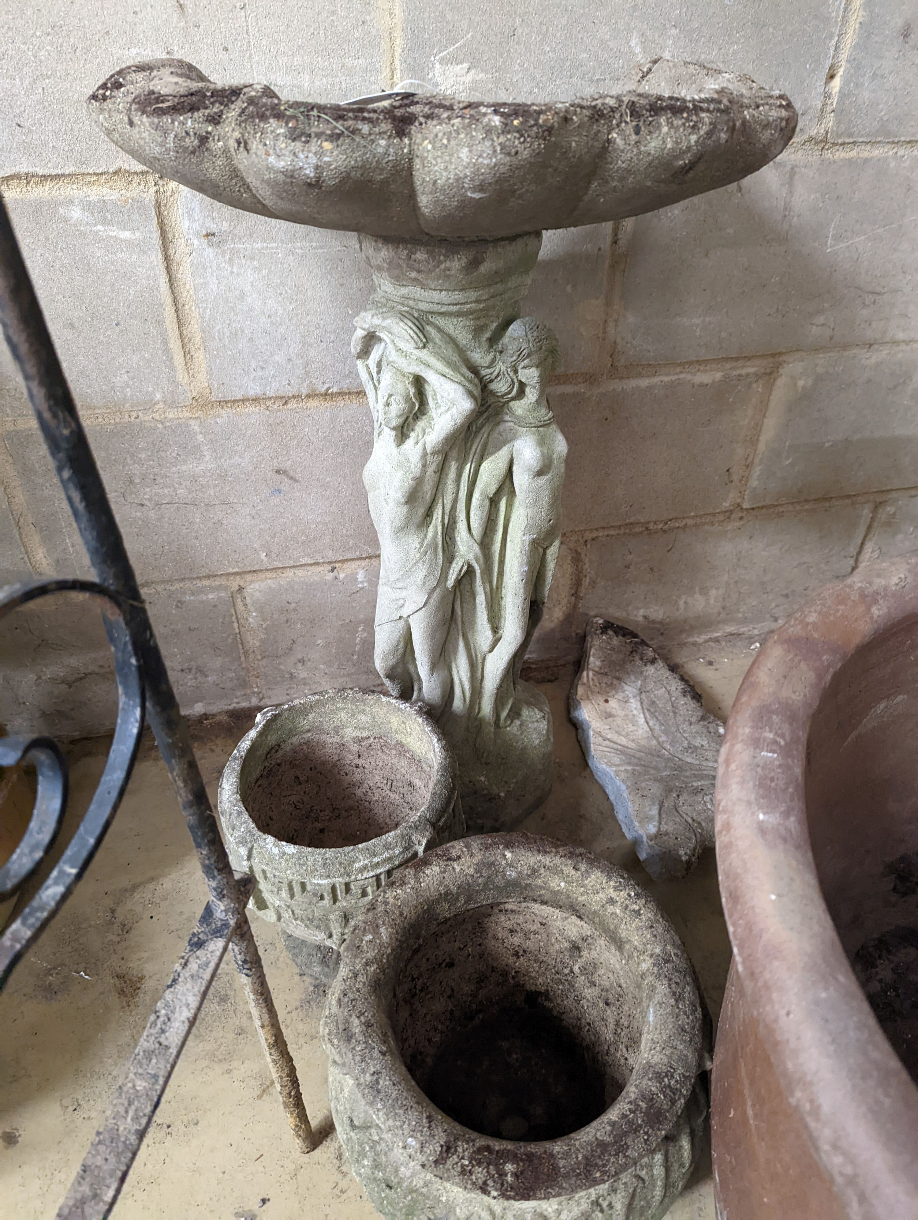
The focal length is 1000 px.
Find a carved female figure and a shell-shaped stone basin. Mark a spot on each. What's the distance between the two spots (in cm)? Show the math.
Carved female figure: pixel (415, 491), depth ≈ 95.5 cm
Shell-shaped stone basin: pixel (445, 148), depth ≈ 66.9 cm
Difference across the image ≈ 19.8 cm
Depth difference = 95.5 - 66.9 = 28.6 cm
Total distance = √(difference across the image² + depth difference²) = √(19.8² + 28.6²) = 34.8 cm
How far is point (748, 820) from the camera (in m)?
0.651
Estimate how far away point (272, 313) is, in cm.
108.8
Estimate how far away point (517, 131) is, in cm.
66.0
